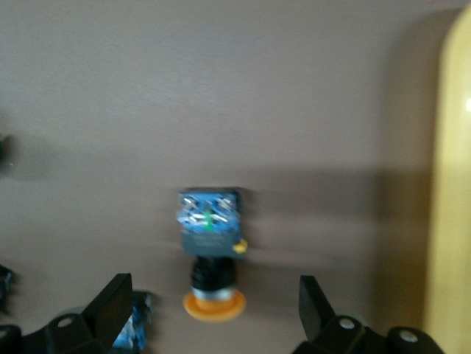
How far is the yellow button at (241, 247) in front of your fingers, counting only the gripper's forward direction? 0.4 in
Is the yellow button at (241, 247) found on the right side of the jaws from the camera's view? yes
